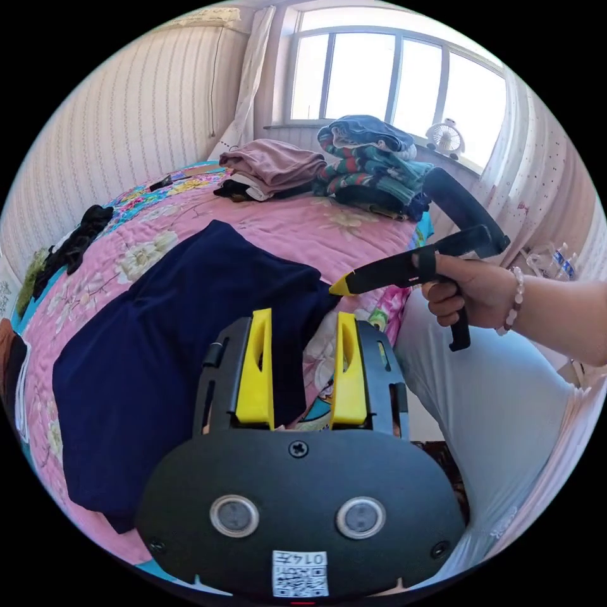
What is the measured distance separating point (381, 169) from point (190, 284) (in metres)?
0.53

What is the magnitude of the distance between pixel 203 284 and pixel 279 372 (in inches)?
6.76

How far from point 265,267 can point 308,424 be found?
0.702ft

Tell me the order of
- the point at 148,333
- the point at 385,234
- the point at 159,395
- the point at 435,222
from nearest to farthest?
the point at 159,395 < the point at 148,333 < the point at 385,234 < the point at 435,222

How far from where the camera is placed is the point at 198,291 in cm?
23.1

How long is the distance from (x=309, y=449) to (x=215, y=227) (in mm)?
373

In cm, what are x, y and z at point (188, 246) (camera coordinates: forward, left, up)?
(29.8, 23.4, 12.8)

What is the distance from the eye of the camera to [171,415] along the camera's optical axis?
0.13m

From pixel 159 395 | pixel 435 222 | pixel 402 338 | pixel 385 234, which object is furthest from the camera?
pixel 435 222

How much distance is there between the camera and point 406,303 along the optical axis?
1.110 feet

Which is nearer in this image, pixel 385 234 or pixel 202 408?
pixel 202 408

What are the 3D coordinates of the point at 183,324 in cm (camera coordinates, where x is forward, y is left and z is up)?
(19.7, 15.8, -1.8)

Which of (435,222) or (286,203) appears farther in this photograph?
(435,222)

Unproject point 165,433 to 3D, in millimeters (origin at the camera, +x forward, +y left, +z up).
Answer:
(114, 135, -119)

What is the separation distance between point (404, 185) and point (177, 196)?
2.846 ft

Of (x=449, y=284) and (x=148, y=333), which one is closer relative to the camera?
(x=449, y=284)

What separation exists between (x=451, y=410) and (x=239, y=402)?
0.962ft

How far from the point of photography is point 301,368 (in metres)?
0.19

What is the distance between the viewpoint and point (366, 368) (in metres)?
0.08

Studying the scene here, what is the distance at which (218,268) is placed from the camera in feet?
0.83

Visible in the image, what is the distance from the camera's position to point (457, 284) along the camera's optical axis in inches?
5.35

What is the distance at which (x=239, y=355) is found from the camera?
8.2 cm

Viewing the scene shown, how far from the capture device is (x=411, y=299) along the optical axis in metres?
0.33
